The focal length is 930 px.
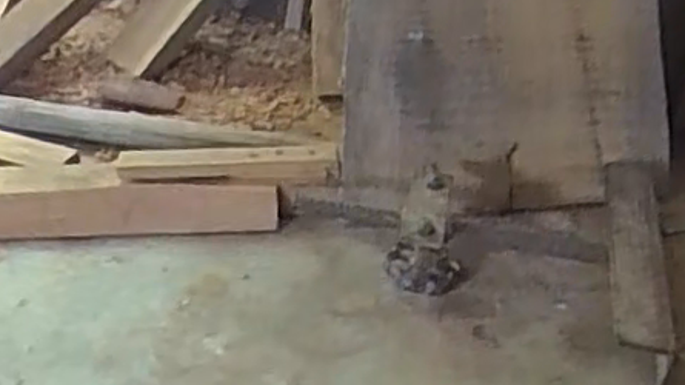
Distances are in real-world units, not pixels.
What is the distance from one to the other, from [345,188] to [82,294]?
285 millimetres

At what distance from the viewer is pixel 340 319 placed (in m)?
0.87

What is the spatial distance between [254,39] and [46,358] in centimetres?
65.9

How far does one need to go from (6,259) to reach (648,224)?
0.65 metres

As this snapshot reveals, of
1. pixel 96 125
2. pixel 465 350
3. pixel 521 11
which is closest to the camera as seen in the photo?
pixel 465 350

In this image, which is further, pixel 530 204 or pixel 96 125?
pixel 96 125

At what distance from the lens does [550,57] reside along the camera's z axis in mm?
963

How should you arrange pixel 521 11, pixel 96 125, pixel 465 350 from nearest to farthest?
pixel 465 350
pixel 521 11
pixel 96 125

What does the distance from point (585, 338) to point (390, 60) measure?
33.9cm

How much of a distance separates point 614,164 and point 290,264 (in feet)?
1.16

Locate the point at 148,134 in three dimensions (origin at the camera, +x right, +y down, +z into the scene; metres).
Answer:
(-0.235, -0.070, 1.138)

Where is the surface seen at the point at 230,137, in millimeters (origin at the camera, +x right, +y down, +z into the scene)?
(-128, -62, 1067)

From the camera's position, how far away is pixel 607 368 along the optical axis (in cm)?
78.9

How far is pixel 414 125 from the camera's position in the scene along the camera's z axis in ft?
3.19

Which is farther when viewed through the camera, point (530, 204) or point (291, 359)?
point (530, 204)

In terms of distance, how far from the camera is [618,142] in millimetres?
973

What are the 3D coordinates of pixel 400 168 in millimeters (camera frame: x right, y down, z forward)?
(60, -24, 954)

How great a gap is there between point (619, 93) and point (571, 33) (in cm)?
8.1

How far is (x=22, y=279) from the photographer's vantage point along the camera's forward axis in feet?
3.09

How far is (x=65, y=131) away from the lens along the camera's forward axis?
1157 mm

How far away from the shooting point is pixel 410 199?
893mm

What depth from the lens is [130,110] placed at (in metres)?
1.22
